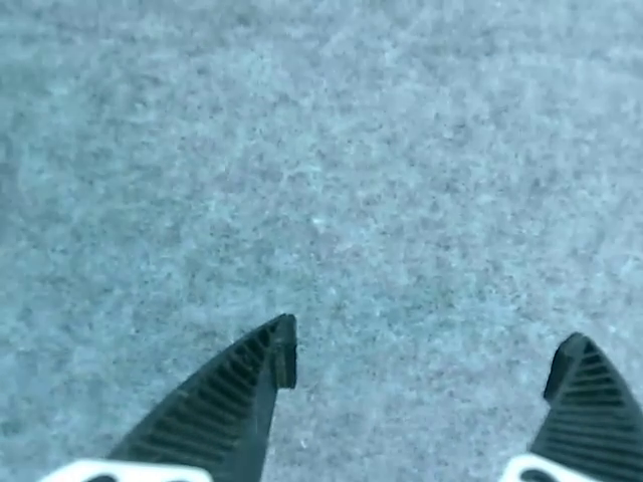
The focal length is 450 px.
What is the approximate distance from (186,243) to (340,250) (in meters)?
0.043

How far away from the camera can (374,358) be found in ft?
0.420

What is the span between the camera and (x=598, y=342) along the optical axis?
5.22 inches

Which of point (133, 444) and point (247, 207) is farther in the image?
point (247, 207)

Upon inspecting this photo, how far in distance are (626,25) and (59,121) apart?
0.554 feet

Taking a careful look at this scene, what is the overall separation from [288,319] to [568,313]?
81 millimetres

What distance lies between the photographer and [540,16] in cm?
13.6

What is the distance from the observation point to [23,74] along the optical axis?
0.126 m

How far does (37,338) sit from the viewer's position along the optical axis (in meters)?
0.123

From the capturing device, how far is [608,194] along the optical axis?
0.442 feet

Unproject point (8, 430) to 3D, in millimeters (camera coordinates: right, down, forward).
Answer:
(-87, 51, 121)

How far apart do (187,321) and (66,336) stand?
1.27 inches

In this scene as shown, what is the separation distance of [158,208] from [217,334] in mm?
39

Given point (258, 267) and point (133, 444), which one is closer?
point (133, 444)

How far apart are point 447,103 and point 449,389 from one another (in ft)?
0.270

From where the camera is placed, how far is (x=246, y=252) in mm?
126

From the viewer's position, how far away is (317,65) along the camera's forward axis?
131 millimetres

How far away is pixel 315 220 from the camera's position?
0.128 meters

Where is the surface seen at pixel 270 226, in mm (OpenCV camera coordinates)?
(-17, -4, 127)

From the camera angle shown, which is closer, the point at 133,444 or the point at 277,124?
the point at 133,444

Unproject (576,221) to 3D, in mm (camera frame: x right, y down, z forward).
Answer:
(71, -6, 134)
